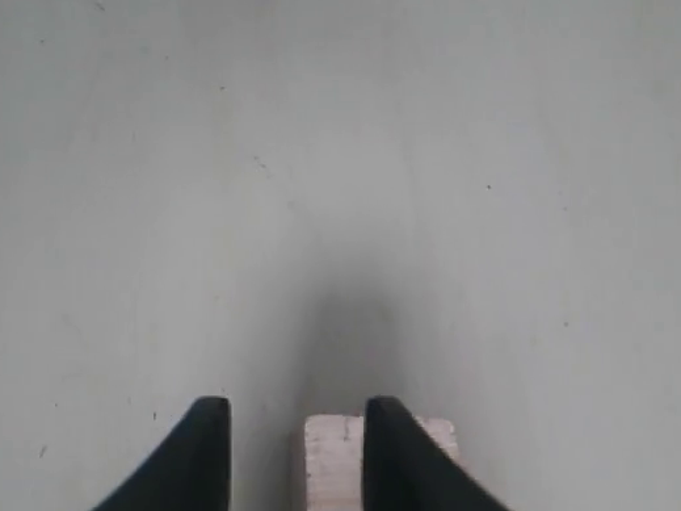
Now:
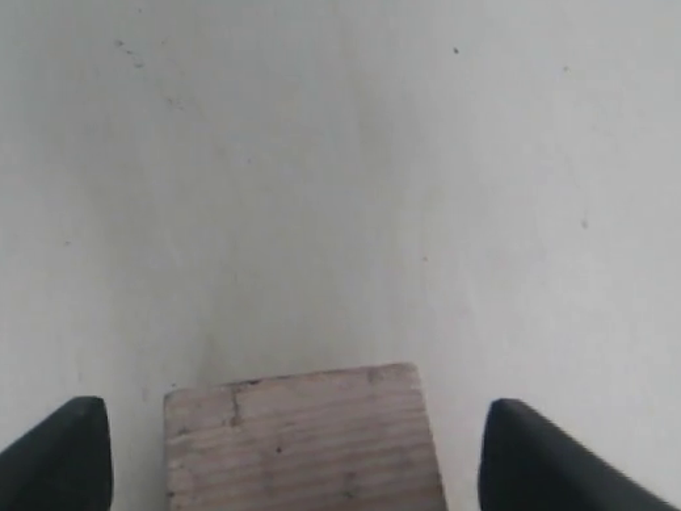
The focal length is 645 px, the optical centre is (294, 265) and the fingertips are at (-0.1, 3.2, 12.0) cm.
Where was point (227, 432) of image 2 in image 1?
[341, 443]
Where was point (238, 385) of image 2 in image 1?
[347, 416]
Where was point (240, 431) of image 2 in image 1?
[349, 444]
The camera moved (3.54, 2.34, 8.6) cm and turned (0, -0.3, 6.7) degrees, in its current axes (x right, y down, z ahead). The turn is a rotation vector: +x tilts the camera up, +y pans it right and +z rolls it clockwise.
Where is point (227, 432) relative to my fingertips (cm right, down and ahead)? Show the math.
In image 1: (341, 443)
Lens distortion: small
Without the rotation = (341, 443) rotated by (0, 0.3, -6.7) degrees = (365, 436)
Parallax in x = 365 - 227 = 138 px
Pixels from centre = 365 - 294 = 71 px
Depth = (focal length × move right - pixels from centre × move ahead) / parallax = (645 × 3.54 - 71 × 8.6) / 138 = (2283.3 - 610.6) / 138 = 1672.7 / 138 = 12.1 cm
Right of the camera = (x - centre x) × depth / focal length = (227 - 294) × 12.1 / 645 = -1.3 cm
Down from the camera = (y - centre y) × depth / focal length = (432 - 265) × 12.1 / 645 = 3.1 cm
From the fingertips = (right, down, depth) - fingertips = (-1.3, 3.1, 12.1) - (-0.1, 3.2, 12.0) = (-1.2, -0.1, 0.1) cm
Between the fingers? yes
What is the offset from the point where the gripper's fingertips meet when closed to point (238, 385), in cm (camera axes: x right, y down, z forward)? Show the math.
In image 1: (347, 416)
Lens distortion: small
Without the rotation = (347, 416) rotated by (0, 0.3, -6.7) degrees = (368, 409)
Parallax in x = 368 - 238 = 130 px
Pixels from centre = 368 - 294 = 74 px
Depth = (focal length × move right - pixels from centre × move ahead) / parallax = (645 × 3.54 - 74 × 8.6) / 130 = (2283.3 - 636.4) / 130 = 1646.9 / 130 = 12.7 cm
Right of the camera = (x - centre x) × depth / focal length = (238 - 294) × 12.7 / 645 = -1.1 cm
Down from the camera = (y - centre y) × depth / focal length = (385 - 265) × 12.7 / 645 = 2.4 cm
From the fingertips = (right, down, depth) - fingertips = (-1.1, 2.4, 12.7) - (-0.1, 3.2, 12.0) = (-1.0, -0.8, 0.7) cm
Between the fingers? maybe
